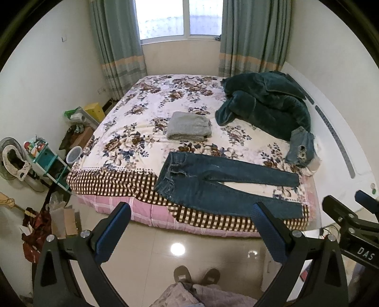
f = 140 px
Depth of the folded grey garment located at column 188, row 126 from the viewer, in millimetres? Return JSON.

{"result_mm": 962}

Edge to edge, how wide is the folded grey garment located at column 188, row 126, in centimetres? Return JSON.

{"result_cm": 30.8}

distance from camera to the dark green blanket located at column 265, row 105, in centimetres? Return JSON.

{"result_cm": 99.4}

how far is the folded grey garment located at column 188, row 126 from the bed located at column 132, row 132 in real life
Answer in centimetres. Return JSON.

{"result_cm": 47.3}

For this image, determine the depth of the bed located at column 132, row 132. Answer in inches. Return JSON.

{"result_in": 42.0}

